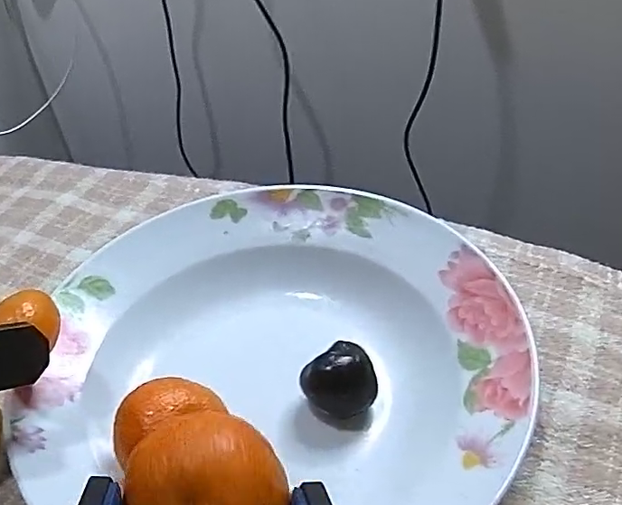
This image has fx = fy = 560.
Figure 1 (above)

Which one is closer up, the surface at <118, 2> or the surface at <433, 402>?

The surface at <433, 402>

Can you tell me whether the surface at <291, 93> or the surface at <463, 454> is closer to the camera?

The surface at <463, 454>

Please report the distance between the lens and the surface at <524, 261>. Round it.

Approximately 25 centimeters

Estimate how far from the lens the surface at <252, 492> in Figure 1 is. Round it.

Approximately 10 centimeters

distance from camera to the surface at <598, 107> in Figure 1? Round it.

Approximately 36 centimeters

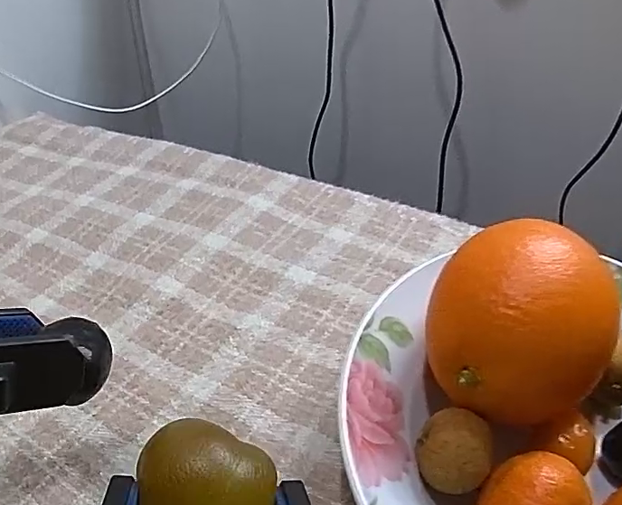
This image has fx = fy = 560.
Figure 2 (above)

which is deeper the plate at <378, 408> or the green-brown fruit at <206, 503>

The plate

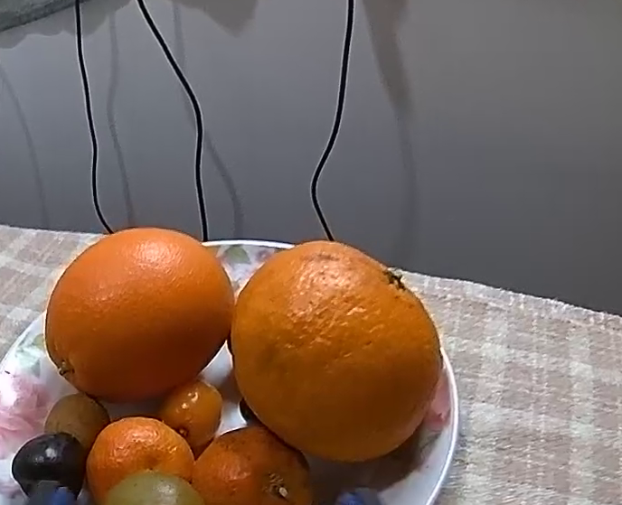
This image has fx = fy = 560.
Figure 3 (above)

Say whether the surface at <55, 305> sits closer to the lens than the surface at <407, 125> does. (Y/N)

Y

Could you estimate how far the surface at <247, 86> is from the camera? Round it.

Approximately 45 centimeters

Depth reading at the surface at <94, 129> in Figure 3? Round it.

Approximately 51 centimeters

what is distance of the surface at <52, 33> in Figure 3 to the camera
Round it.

Approximately 45 centimeters

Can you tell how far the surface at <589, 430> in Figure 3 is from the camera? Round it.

Approximately 22 centimeters

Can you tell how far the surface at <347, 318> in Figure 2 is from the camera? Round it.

Approximately 24 centimeters

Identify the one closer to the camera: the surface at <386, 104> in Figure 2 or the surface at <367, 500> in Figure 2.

The surface at <367, 500> in Figure 2

